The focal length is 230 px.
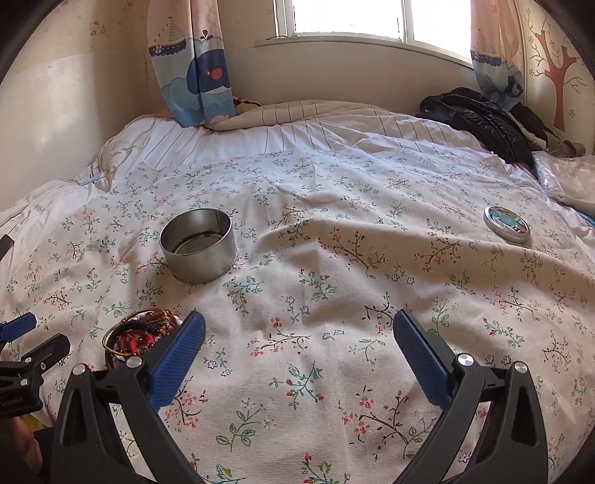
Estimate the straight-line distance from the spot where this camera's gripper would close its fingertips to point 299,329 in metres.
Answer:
0.093

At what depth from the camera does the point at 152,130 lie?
0.668 m

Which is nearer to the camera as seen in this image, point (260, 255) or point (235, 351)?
point (235, 351)

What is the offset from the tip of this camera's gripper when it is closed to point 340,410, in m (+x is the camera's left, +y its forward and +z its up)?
(-0.029, 0.002, -0.077)

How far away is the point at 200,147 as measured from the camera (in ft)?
2.387

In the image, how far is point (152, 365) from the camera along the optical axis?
0.208ft

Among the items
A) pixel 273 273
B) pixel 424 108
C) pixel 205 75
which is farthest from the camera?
pixel 424 108

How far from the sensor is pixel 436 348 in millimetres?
73

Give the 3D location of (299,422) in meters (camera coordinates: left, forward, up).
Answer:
(0.000, 0.128, -0.120)

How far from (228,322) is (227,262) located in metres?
0.087

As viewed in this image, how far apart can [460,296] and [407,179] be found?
0.259 m

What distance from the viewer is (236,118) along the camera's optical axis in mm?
839

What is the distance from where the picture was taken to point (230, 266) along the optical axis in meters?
0.287

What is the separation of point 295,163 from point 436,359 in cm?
51.1

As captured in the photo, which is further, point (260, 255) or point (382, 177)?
point (382, 177)

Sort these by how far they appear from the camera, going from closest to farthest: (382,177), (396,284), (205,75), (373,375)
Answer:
(373,375) → (396,284) → (382,177) → (205,75)

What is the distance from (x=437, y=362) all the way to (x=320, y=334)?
143mm

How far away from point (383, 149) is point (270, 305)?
1.773ft

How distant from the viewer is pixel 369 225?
26.8 centimetres

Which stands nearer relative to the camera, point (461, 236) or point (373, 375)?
point (373, 375)

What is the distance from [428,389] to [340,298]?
157mm

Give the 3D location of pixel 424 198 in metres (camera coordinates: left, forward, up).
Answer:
(-0.208, 0.333, 0.086)

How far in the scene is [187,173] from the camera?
54.1 centimetres

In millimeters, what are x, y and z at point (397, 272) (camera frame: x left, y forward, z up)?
(-112, 242, -26)

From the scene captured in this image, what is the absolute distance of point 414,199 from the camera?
1.074 ft

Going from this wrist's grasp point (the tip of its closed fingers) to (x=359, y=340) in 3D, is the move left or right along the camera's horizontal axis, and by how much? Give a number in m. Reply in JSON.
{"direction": "right", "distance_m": 0.052}

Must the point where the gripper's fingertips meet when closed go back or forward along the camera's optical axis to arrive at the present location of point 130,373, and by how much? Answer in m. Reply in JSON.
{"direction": "back", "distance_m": 0.075}
